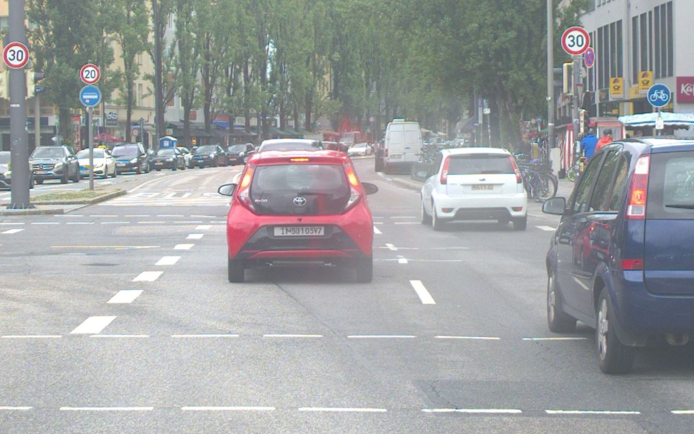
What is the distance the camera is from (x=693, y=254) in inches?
450

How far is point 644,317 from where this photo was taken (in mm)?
11609

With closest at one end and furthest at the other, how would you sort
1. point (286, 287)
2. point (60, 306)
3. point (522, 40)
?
point (60, 306)
point (286, 287)
point (522, 40)

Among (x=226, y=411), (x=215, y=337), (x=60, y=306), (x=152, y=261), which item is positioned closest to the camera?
(x=226, y=411)

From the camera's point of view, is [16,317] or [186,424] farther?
[16,317]

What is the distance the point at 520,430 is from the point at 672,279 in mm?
2022

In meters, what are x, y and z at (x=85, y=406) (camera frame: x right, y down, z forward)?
(-1.55, 1.12, 10.80)

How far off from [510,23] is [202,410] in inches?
2732

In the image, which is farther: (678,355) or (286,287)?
(286,287)

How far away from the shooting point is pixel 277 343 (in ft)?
47.0

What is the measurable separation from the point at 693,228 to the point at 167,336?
4.96 metres

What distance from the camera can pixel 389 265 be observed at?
23.4m

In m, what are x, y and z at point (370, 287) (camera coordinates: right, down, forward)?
(0.25, 0.75, 19.70)

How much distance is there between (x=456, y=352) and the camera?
13.7 m

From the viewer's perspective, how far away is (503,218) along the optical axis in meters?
31.8

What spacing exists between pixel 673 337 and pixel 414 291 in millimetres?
7892

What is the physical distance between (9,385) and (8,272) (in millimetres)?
10787

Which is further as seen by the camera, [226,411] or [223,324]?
[223,324]

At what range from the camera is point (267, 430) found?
987cm

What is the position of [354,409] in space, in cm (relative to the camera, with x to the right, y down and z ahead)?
(4, 112, 1066)

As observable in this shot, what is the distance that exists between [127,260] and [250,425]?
14.5 metres

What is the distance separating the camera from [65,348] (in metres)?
13.8

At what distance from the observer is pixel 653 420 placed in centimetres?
1054
